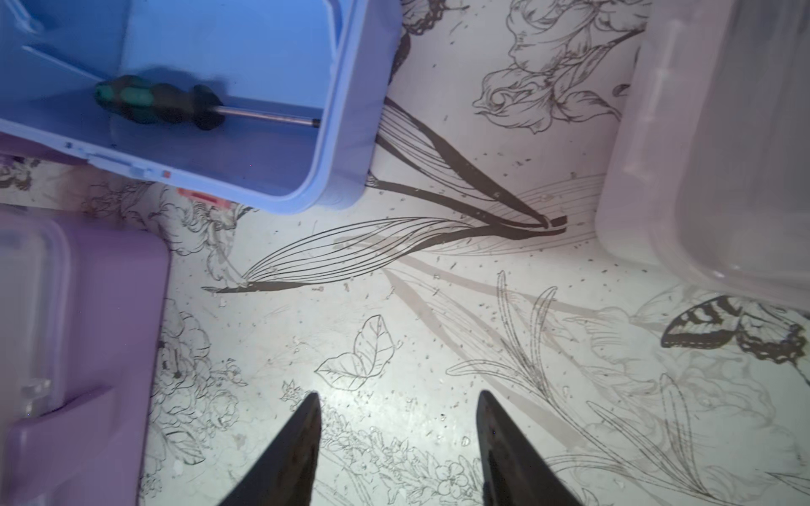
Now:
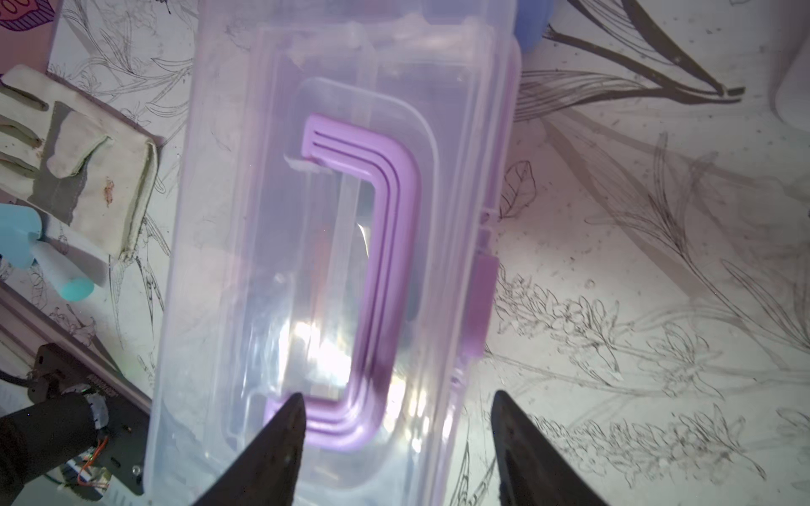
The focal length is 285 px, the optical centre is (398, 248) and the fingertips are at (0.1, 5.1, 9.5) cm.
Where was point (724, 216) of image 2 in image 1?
[579, 354]
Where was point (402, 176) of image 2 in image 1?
out of view
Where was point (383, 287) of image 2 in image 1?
out of view
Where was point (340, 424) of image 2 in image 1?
out of view
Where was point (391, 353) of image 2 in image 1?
out of view
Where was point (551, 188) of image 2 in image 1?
[407, 341]
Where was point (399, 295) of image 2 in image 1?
out of view
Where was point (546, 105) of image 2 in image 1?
[384, 255]
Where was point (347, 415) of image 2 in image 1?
out of view
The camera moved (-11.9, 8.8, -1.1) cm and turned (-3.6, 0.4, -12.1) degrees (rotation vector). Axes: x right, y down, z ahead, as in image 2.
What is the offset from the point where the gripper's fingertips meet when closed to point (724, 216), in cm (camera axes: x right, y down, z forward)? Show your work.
Match in image 1: (579, 354)
Lens distortion: small
Without the rotation = (579, 354) rotated by (3.6, -0.4, 12.1) degrees = (548, 368)
Shift in x = 548 - 724 = -176 px
Pixels from centre = 548 - 398 = 150 px
Depth = (focal length × move right - pixels from centre × move ahead) / shift = (285 × (-11.9) - 150 × (-1.1)) / (-176) = (-3391.5 - (-165)) / (-176) = -3226.5 / (-176) = 18.3 cm
Right of the camera ≈ 21.0 cm
Down from the camera ≈ -1.9 cm
Offset = (right, down, depth) - fingertips = (21.0, -1.9, 18.3) - (0.1, 5.1, 9.5) = (20.9, -7.0, 8.8) cm
Between the fingers? no
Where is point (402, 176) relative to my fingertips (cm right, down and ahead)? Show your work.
Match in image 1: out of view, so can't triangulate
Depth ≈ 11.2 cm
Right of the camera ≈ 0.2 cm
Down from the camera ≈ -2.6 cm
Offset = (right, down, depth) - fingertips = (0.2, -2.6, 11.2) - (0.1, 5.1, 9.5) = (0.1, -7.7, 1.7) cm
Between the fingers? no
